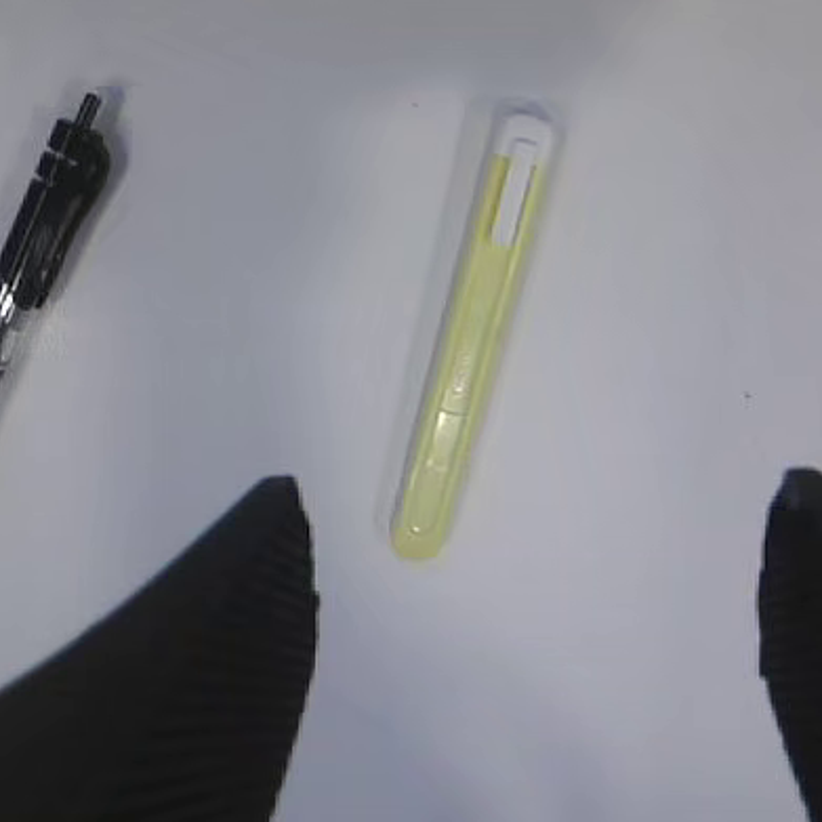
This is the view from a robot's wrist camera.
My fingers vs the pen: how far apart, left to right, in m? Left: 0.134 m.
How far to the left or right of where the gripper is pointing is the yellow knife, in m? Left: 0.014 m.
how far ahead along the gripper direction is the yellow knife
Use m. 0.150 m.
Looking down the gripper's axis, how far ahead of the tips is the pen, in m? 0.144 m.
